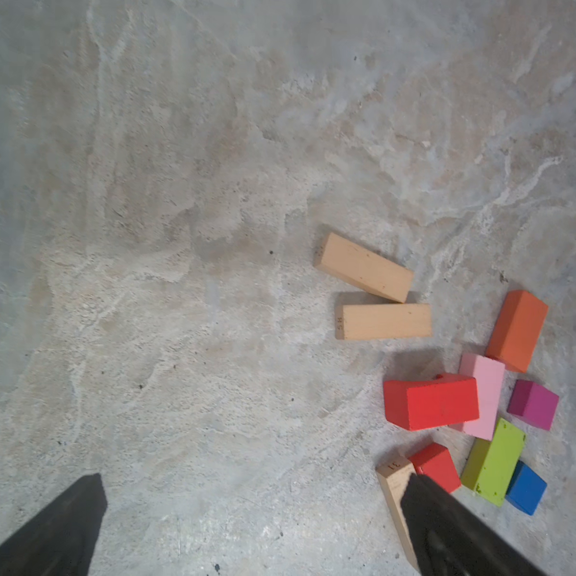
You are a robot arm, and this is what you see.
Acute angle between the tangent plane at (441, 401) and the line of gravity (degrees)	88°
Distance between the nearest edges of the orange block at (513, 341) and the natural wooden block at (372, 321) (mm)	63 mm
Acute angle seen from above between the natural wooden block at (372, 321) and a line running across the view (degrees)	1°
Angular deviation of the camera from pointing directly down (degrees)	18°
